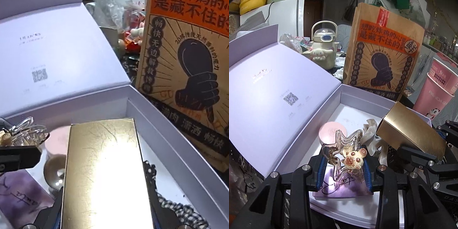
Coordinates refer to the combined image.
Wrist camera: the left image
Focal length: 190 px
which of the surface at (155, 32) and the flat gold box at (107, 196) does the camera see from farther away surface at (155, 32)
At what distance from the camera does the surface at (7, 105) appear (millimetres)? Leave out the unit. 209
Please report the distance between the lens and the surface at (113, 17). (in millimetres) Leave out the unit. 385
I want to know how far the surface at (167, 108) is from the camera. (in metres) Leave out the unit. 0.235
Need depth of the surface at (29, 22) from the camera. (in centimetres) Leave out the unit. 28.7
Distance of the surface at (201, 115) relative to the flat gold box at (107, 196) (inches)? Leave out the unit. 6.2
